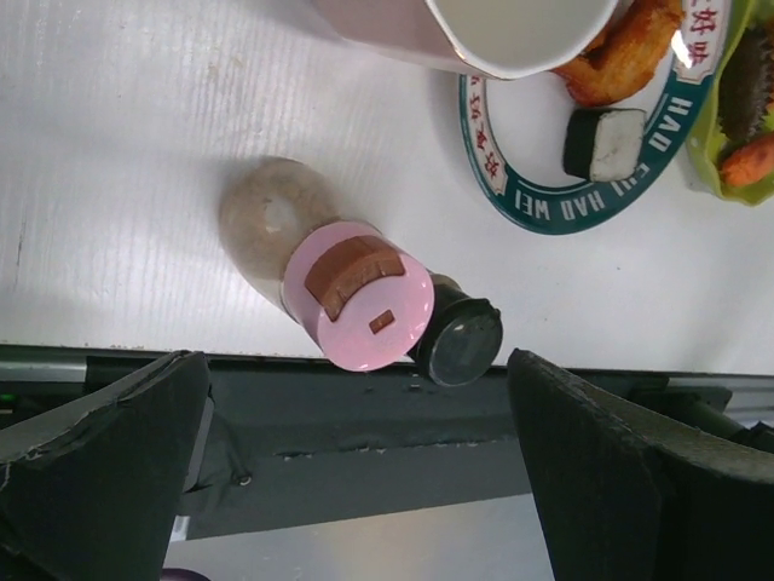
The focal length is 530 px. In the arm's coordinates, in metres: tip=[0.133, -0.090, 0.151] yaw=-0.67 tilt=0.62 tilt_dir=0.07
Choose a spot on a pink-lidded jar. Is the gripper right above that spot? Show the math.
Pink-lidded jar: at (312, 257)
Going straight down, the gripper lands at: (302, 303)
Offset right in the image ~ 0.008 m
Offset up in the image ~ 0.012 m
Image right, in the arm's axes = (cos(yaw), sin(yaw)) = (cos(-0.67), sin(-0.67)) = (0.784, -0.621)
Image up, in the arm's axes = (-sin(yaw), cos(yaw)) = (0.621, 0.784)
Move = offset right * image right + offset up * image up = 0.008 * (0.784, -0.621) + 0.012 * (0.621, 0.784) = (0.014, 0.004) m
New position = tip + move = (0.133, -0.090) + (0.014, 0.004) = (0.147, -0.086) m
Length of the move = sqrt(0.014**2 + 0.004**2) = 0.015 m
Lined up (within 0.02 m)? 0.015 < 0.02, so yes
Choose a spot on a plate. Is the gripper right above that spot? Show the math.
Plate: at (514, 114)
Going straight down, the gripper lands at: (302, 303)
Offset right in the image ~ 0.164 m
Offset up in the image ~ 0.041 m
Image right, in the arm's axes = (cos(yaw), sin(yaw)) = (cos(-0.67), sin(-0.67)) = (0.784, -0.621)
Image up, in the arm's axes = (-sin(yaw), cos(yaw)) = (0.621, 0.784)
Move = offset right * image right + offset up * image up = 0.164 * (0.784, -0.621) + 0.041 * (0.621, 0.784) = (0.154, -0.070) m
New position = tip + move = (0.133, -0.090) + (0.154, -0.070) = (0.287, -0.160) m
Length of the move = sqrt(0.154**2 + (-0.070)**2) = 0.169 m
Lined up (within 0.02 m)? 0.169 >= 0.02, so no
